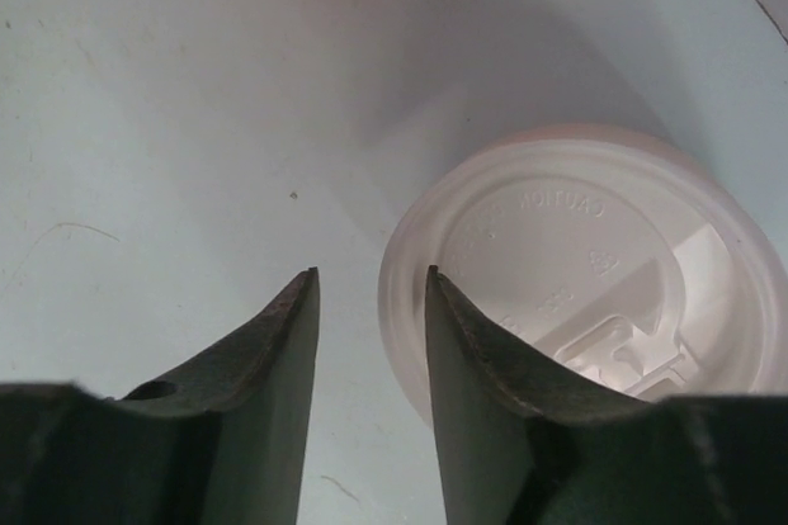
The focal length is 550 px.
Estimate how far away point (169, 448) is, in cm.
4.5
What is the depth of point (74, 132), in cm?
23.2
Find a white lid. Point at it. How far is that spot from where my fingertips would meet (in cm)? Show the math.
Where the fingertips would meet: pixel (370, 283), depth ≈ 14.9 cm
White lid: pixel (583, 230), depth ≈ 14.1 cm
Ahead = object depth − fingertip depth = 14.1 − 14.9 = -0.8 cm
Right of the fingertips ≈ 5.5 cm
Down from the fingertips ≈ -1.4 cm
Distance = √(ahead² + right² + down²) = √((-0.8)² + 5.5² + (-1.4)²) = 5.7 cm
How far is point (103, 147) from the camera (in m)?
0.228
